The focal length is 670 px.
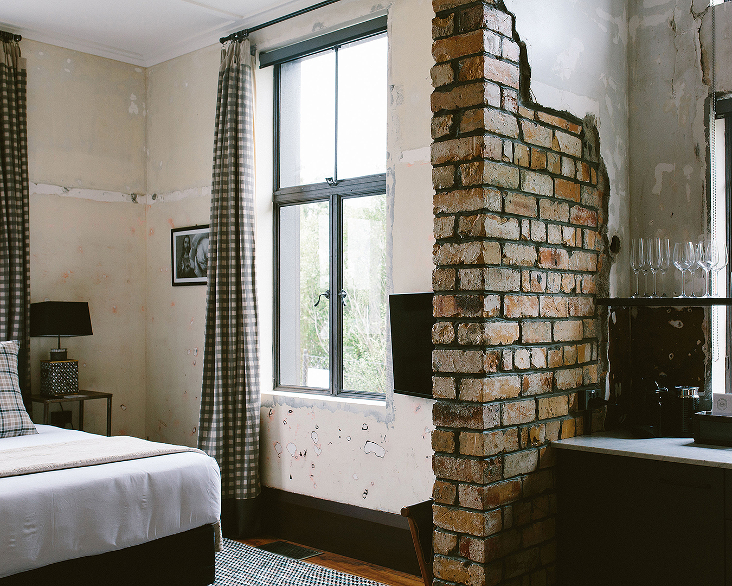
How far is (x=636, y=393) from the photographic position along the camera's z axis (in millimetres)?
2957

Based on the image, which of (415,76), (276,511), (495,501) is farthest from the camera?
(276,511)

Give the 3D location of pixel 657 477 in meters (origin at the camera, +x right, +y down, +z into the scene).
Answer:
(0.96, 0.61, 2.21)

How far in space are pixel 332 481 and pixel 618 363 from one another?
192 centimetres

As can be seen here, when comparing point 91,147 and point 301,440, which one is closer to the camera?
point 301,440

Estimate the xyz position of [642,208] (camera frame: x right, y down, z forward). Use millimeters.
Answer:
(1266, -386, 3062)

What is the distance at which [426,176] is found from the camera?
3.58m

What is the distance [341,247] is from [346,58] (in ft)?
3.93

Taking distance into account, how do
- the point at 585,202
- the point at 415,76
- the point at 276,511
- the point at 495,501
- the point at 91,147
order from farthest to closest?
the point at 91,147, the point at 276,511, the point at 415,76, the point at 585,202, the point at 495,501

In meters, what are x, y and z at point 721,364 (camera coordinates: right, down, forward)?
(1.53, 0.31, 2.86)

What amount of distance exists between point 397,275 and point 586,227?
1.25 meters

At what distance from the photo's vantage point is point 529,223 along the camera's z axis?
235 centimetres

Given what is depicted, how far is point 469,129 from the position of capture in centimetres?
218

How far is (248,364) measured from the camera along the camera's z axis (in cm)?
436

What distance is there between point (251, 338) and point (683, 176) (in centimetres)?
270

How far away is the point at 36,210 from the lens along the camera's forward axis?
4906 millimetres

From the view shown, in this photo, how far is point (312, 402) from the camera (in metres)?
4.17

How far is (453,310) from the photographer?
7.24 feet

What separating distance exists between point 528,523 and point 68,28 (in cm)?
459

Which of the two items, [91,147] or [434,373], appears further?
[91,147]

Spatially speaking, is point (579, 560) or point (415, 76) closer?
point (579, 560)

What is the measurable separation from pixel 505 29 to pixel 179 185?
3.48m

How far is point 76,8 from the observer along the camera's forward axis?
14.8 ft
